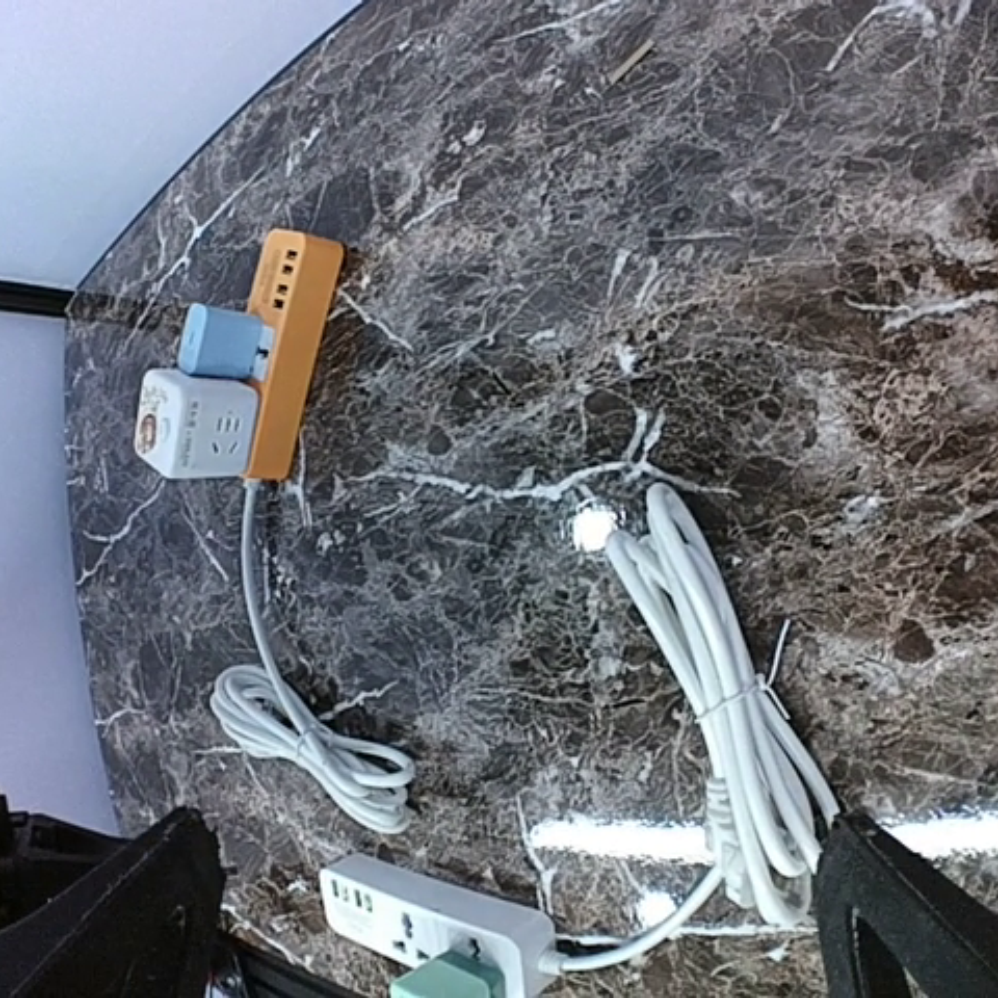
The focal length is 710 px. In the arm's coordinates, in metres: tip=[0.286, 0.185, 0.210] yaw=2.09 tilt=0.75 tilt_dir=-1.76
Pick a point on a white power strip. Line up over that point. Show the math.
White power strip: pixel (410, 915)
Where the gripper would land: (823, 636)
Gap right in the picture ~ -0.202 m
Gap up in the picture ~ -0.176 m
Picture right, in the arm's axes = (cos(yaw), sin(yaw)) = (cos(2.09), sin(2.09)) = (-0.496, 0.868)
Picture up, in the arm's axes = (-sin(yaw), cos(yaw)) = (-0.868, -0.496)
Move = gap right * picture right + gap up * picture up = -0.202 * (-0.496, 0.868) + (-0.176) * (-0.868, -0.496) = (0.253, -0.088) m
New position = tip + move = (0.286, 0.185) + (0.253, -0.088) = (0.539, 0.097) m
Distance to move = sqrt(0.253**2 + (-0.088)**2) = 0.268 m
Lined up before the move (within 0.02 m)? 0.268 >= 0.02, so no
